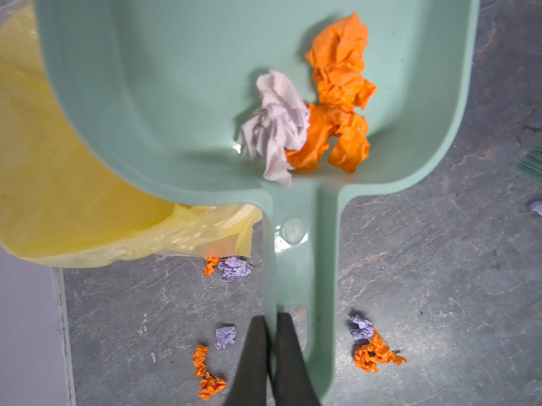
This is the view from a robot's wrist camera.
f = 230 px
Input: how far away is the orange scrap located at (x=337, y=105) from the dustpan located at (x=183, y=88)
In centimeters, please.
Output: 7.1
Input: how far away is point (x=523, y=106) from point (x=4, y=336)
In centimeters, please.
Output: 94.7
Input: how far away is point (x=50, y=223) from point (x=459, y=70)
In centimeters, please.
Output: 30.0
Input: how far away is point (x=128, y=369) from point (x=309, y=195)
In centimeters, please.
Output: 50.7
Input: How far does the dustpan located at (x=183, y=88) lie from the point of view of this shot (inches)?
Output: 3.7
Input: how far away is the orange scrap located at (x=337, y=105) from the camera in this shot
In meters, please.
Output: 0.111
